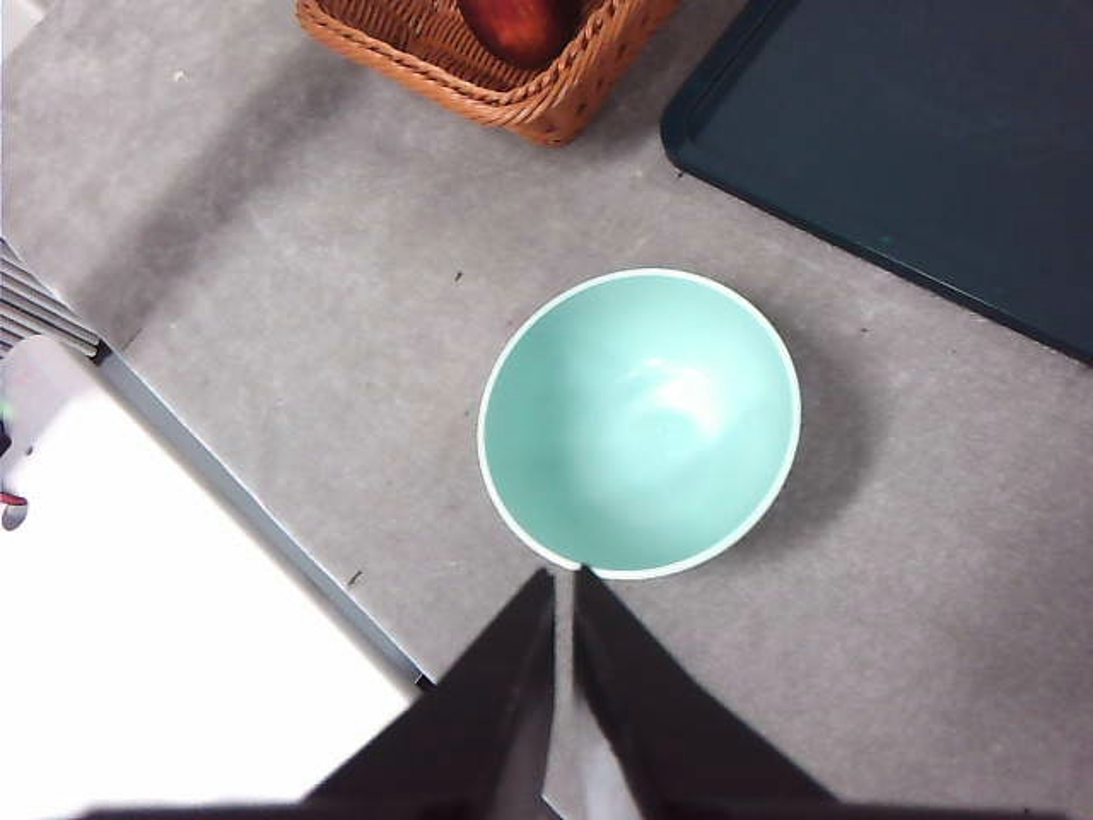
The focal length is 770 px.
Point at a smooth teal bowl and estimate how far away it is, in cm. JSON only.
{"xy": [639, 417], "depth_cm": 33.7}
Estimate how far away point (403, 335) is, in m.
0.397
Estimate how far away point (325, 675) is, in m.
0.344
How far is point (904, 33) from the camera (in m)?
0.360
